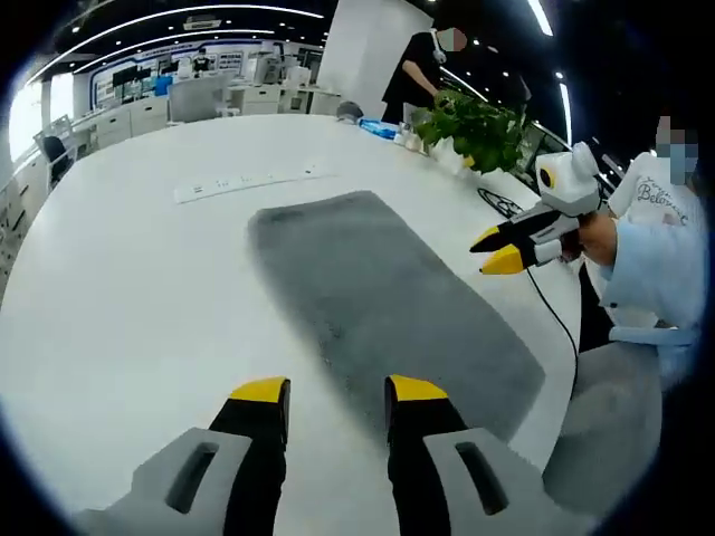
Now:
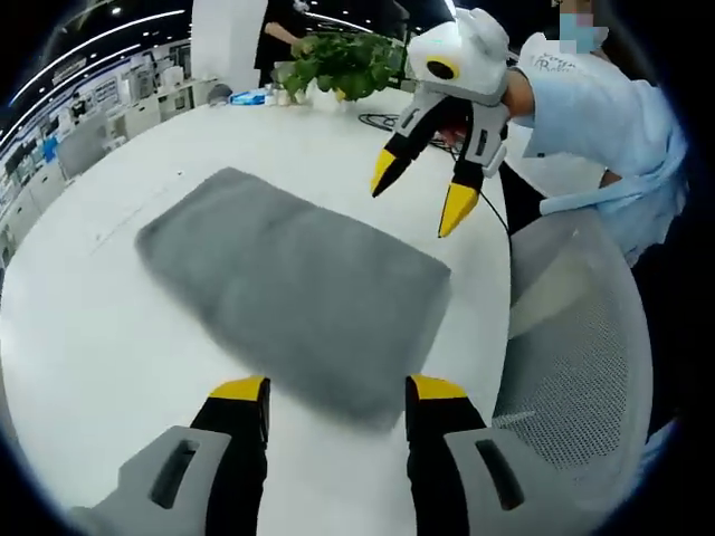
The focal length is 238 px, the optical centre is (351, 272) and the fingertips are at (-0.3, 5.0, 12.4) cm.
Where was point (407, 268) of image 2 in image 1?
[512, 358]
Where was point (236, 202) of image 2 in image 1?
[377, 232]
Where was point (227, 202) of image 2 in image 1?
[367, 228]
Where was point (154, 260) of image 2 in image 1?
[269, 252]
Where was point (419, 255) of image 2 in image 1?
[525, 351]
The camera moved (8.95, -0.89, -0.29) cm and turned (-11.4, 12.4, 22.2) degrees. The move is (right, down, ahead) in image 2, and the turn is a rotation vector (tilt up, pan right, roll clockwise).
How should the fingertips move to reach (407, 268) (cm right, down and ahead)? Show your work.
Match in image 1: (512, 358)
Lens distortion: too large to triangulate
Estimated depth ≈ 25.9 cm
Right of the camera = (x - centre x) × depth / focal length = (407 - 351) × 25.9 / 238 = 6.1 cm
Down from the camera = (y - centre y) × depth / focal length = (268 - 272) × 25.9 / 238 = -0.4 cm
From the fingertips = (right, down, depth) - fingertips = (6.1, -0.4, 25.9) - (-0.3, 5.0, 12.4) = (6.4, -5.4, 13.5) cm
If I closed now, would that point be between the fingertips? no
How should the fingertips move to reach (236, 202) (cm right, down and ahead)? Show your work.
Match in image 1: (377, 232)
Lens distortion: too large to triangulate
Estimated depth ≈ 27.5 cm
Right of the camera ≈ -15.0 cm
Down from the camera ≈ -9.1 cm
From the fingertips = (right, down, depth) - fingertips = (-15.0, -9.1, 27.5) - (-0.3, 5.0, 12.4) = (-14.7, -14.1, 15.1) cm
If I closed now, would that point be between the fingertips? no
